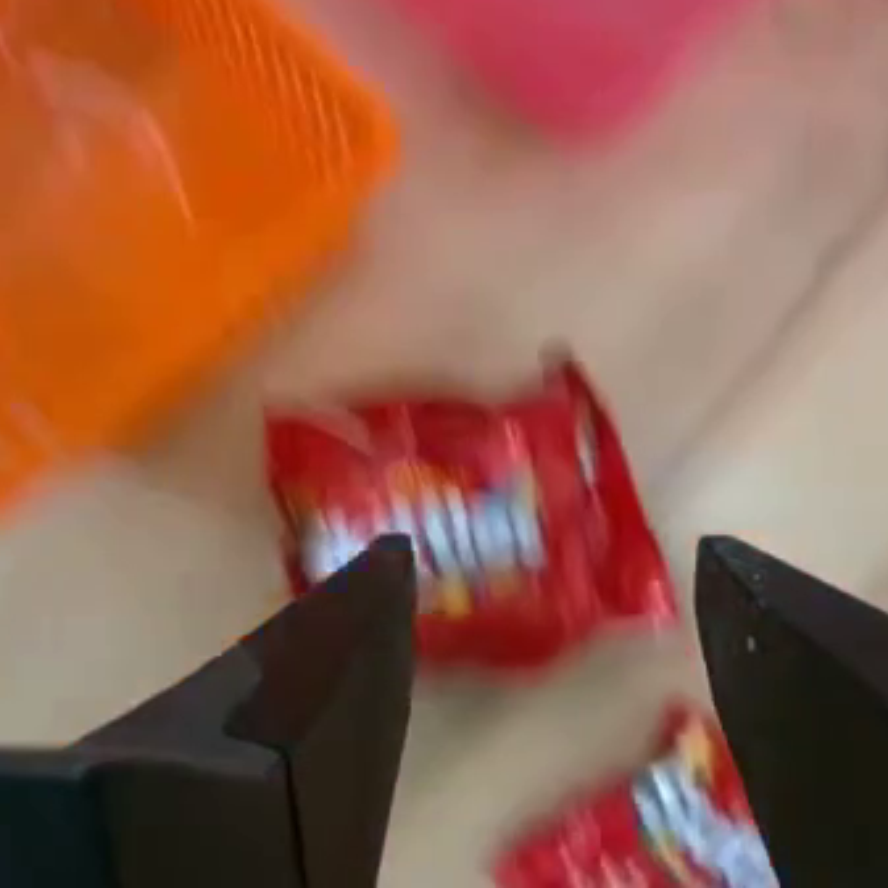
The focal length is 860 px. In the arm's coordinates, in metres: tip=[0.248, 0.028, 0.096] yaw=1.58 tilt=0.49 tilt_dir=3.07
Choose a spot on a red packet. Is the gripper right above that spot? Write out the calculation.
Red packet: at (462, 512)
Spot straight below the gripper: (514, 560)
Error right in the image ≈ -0.012 m
Error up in the image ≈ 0.011 m
Image right, in the arm's axes = (cos(yaw), sin(yaw)) = (cos(1.58), sin(1.58)) = (-0.009, 1.000)
Image up, in the arm's axes = (-sin(yaw), cos(yaw)) = (-1.000, -0.009)
Move = error right × image right + error up × image up = -0.012 × (-0.009, 1.000) + 0.011 × (-1.000, -0.009) = (-0.011, -0.012) m
New position = tip + move = (0.248, 0.028) + (-0.011, -0.012) = (0.237, 0.016) m
Distance to move = √((-0.011)² + (-0.012)²) = 0.016 m
Lined up (within 0.02 m)? 0.016 < 0.02, so yes
